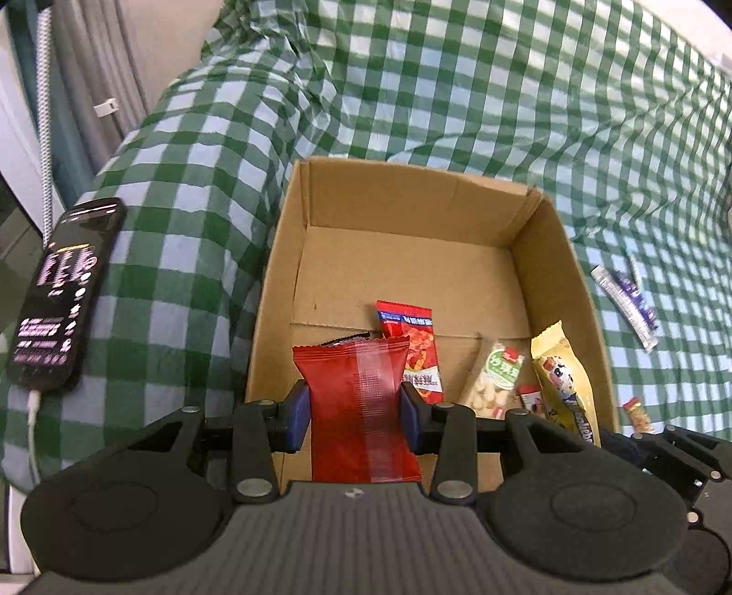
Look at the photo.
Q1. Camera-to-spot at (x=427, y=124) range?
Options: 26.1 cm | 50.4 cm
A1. 50.4 cm

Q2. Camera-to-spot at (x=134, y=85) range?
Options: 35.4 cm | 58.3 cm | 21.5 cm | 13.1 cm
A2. 58.3 cm

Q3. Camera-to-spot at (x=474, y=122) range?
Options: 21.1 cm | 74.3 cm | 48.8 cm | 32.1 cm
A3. 48.8 cm

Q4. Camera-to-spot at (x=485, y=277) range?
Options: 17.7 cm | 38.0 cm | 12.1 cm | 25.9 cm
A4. 38.0 cm

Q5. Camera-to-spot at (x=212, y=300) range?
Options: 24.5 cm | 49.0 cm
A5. 24.5 cm

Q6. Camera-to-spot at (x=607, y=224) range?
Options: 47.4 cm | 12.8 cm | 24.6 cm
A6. 47.4 cm

